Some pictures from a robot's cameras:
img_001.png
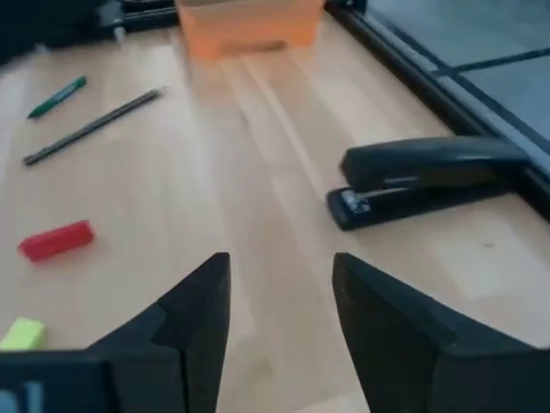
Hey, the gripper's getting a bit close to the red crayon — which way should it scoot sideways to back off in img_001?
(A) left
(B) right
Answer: B
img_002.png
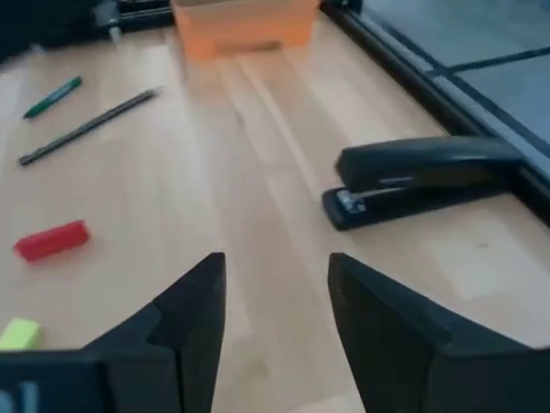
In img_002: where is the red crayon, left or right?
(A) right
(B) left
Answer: B
